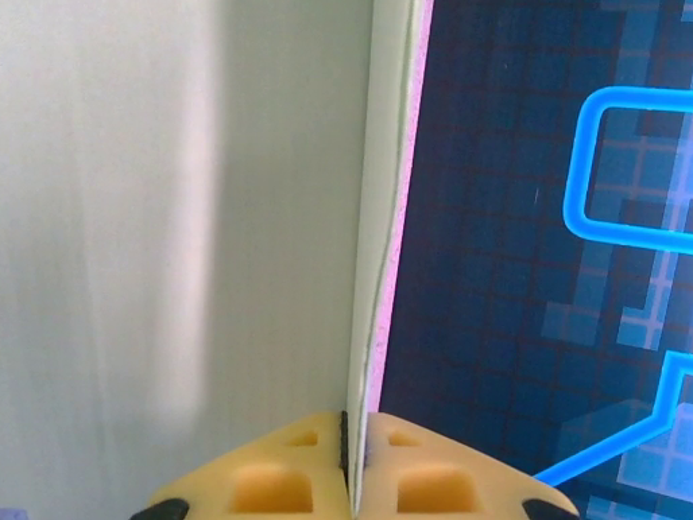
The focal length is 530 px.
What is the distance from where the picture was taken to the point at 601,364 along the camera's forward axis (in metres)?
0.478

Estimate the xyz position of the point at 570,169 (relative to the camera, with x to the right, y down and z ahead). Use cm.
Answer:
(19.9, -8.1, 46.4)

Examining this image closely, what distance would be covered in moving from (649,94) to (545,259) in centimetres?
16.3

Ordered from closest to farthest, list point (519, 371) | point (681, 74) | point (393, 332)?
point (681, 74) → point (519, 371) → point (393, 332)

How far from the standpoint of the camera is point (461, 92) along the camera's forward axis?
48.4 cm

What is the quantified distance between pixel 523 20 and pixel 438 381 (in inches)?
13.65

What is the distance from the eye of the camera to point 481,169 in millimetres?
488

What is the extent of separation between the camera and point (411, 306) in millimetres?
527

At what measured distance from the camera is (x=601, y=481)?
1.614ft

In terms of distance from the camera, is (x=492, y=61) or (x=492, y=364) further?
(x=492, y=364)

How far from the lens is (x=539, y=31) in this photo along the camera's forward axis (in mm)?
456

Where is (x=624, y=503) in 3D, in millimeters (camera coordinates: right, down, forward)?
(256, 224, 488)

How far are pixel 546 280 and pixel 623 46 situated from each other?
211mm

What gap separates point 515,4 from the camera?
18.06 inches

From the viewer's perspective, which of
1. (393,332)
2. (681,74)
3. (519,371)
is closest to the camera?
(681,74)

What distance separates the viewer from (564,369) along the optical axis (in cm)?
48.9

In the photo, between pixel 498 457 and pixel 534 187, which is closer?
pixel 534 187

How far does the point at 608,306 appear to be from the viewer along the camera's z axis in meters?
0.470

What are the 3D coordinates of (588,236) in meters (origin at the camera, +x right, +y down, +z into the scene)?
(0.215, -0.021, 0.467)

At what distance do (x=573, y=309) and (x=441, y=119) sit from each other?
213 mm

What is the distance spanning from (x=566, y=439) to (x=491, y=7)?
0.405m

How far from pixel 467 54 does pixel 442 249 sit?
0.599ft

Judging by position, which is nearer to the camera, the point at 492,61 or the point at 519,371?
the point at 492,61
